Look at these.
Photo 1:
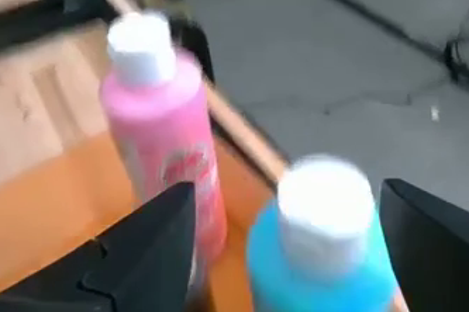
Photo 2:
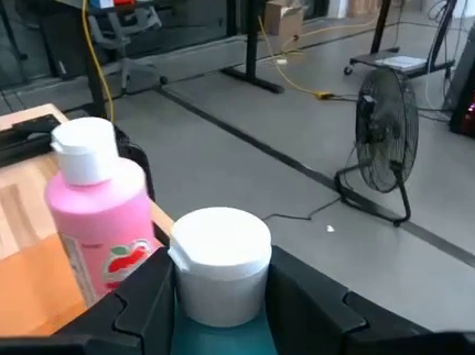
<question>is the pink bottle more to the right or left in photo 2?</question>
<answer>left</answer>
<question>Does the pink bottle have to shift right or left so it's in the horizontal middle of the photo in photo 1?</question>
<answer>right</answer>
